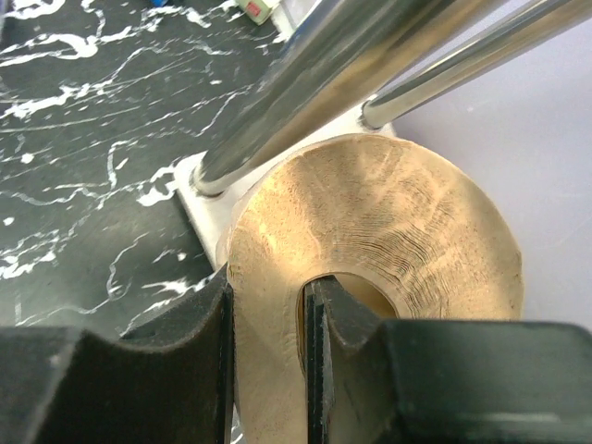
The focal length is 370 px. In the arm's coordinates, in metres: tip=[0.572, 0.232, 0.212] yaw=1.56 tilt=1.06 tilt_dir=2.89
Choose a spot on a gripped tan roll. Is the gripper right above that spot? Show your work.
Gripped tan roll: at (375, 208)
Spot straight below the gripper: (277, 266)
Error right in the picture: about 0.027 m
Error up in the picture: about 0.021 m
Picture right, in the arm's axes = (cos(yaw), sin(yaw)) = (cos(1.56), sin(1.56)) = (0.011, 1.000)
Picture up, in the arm's axes = (-sin(yaw), cos(yaw)) = (-1.000, 0.011)
Move = error right * picture right + error up * picture up = 0.027 * (0.011, 1.000) + 0.021 * (-1.000, 0.011) = (-0.021, 0.027) m
New position = tip + move = (0.572, 0.232) + (-0.021, 0.027) = (0.551, 0.259) m
Distance to move = sqrt((-0.021)^2 + 0.027^2) = 0.034 m
Lined up (within 0.02 m)? 0.034 >= 0.02, so no
